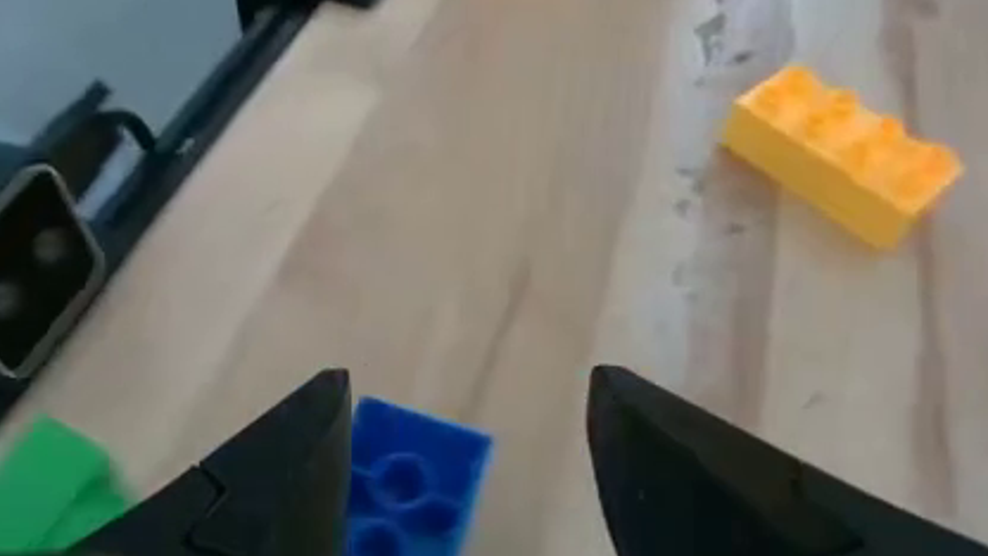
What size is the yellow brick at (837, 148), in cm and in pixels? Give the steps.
Actual size ≈ 6.3 cm
Edge pixels: (749, 90), (927, 208)
Size in pixels = √((927 − 749)² + (208 − 90)²) = 214 px
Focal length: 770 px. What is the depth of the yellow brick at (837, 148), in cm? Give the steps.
Depth = focal length × actual size / size in pixels = 770 × 6.3 / 214 = 22.7 cm
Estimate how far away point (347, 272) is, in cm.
22.8
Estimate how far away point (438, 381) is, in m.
0.206
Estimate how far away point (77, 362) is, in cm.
20.7
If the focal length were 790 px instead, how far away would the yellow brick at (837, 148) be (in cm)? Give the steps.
Depth = focal length × actual size / size in pixels = 790 × 6.3 / 214 = 23.3 cm
